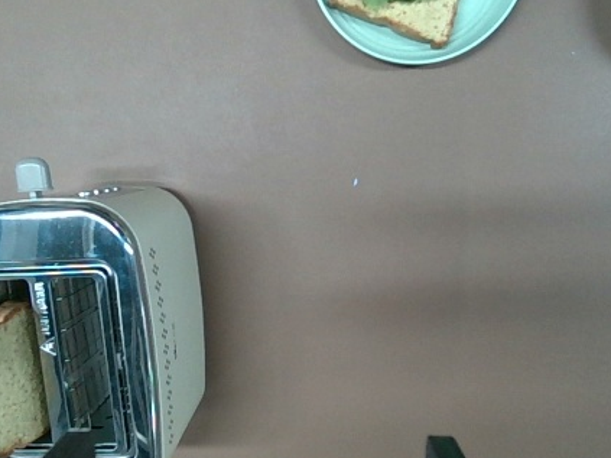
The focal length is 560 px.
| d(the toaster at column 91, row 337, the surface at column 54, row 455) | 324 millimetres |
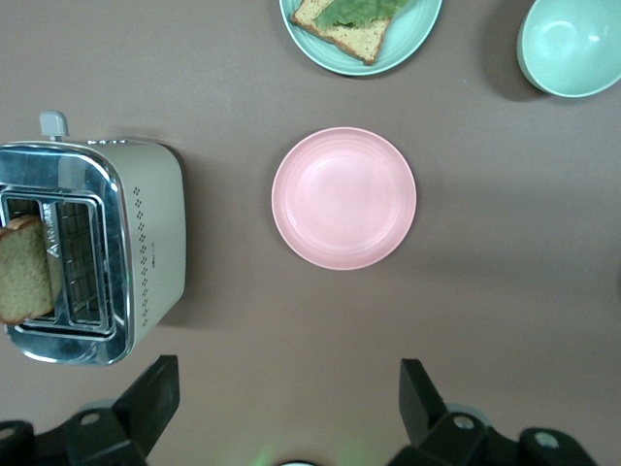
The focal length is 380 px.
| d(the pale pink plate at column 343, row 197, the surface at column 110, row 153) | 299 millimetres |
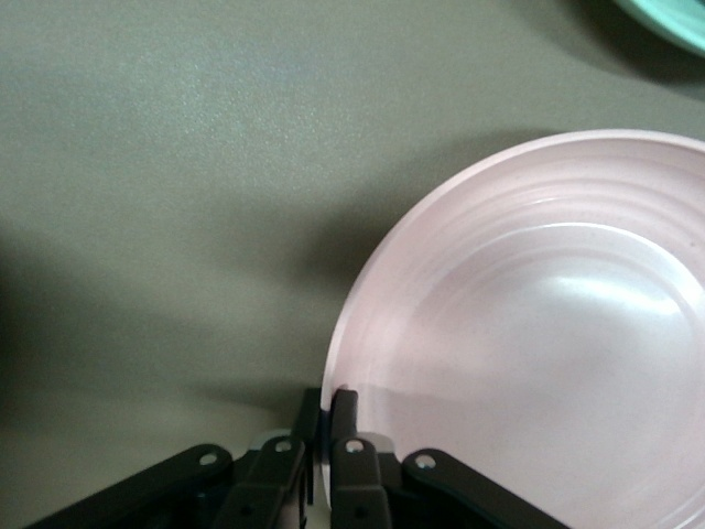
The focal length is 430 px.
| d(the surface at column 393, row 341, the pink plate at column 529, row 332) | 55 millimetres |
